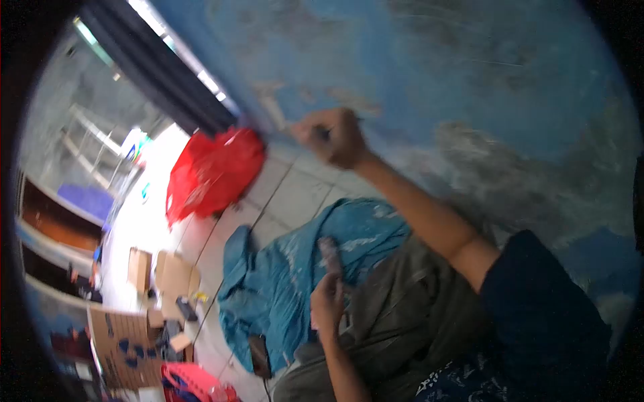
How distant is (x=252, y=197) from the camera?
781 millimetres

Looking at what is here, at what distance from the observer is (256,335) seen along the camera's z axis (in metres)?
0.54

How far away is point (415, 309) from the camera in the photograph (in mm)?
335

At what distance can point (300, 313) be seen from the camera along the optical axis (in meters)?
0.52

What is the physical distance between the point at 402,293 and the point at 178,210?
1.00 m

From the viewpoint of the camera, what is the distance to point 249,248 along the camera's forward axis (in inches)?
26.32

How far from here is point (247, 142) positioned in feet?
2.57

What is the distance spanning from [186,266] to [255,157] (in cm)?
61.3

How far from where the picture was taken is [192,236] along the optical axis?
815mm

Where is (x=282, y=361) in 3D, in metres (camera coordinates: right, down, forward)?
(-0.159, 0.495, 0.497)

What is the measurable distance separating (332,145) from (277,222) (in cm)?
52.6

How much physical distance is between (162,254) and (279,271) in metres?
0.81

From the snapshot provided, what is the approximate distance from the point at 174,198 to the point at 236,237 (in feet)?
1.59

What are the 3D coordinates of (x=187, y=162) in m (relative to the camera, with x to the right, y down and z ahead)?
(-0.710, -0.200, 0.813)

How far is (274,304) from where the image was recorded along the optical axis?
1.836ft

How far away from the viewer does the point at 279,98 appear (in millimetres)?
525

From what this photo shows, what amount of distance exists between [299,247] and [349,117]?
0.45m

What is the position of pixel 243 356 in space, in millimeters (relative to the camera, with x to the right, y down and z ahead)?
(-315, 542, 536)
